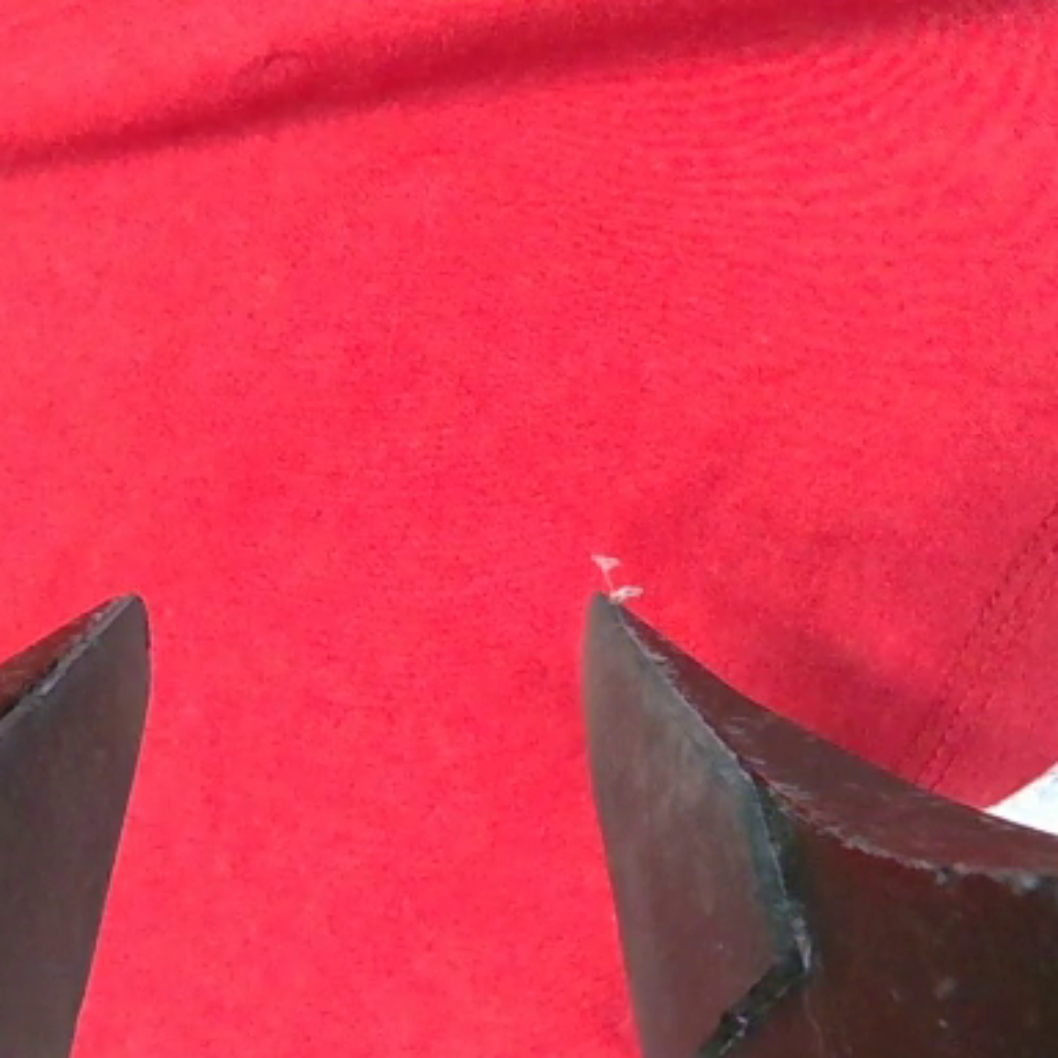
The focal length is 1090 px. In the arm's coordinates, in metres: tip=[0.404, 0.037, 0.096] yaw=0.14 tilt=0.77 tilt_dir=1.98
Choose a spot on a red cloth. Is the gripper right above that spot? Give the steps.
Red cloth: pixel (311, 243)
Going straight down, the gripper lands at: (473, 529)
Error right in the image ≈ -0.035 m
Error up in the image ≈ 0.059 m
Image right, in the arm's axes = (cos(yaw), sin(yaw)) = (cos(0.14), sin(0.14)) = (0.990, 0.140)
Image up, in the arm's axes = (-sin(yaw), cos(yaw)) = (-0.140, 0.990)
Move = error right * image right + error up * image up = -0.035 * (0.990, 0.140) + 0.059 * (-0.140, 0.990) = (-0.043, 0.054) m
New position = tip + move = (0.404, 0.037) + (-0.043, 0.054) = (0.361, 0.091) m
Distance to move = sqrt((-0.043)^2 + 0.054^2) = 0.069 m
Lined up (within 0.02 m)? 0.069 >= 0.02, so no
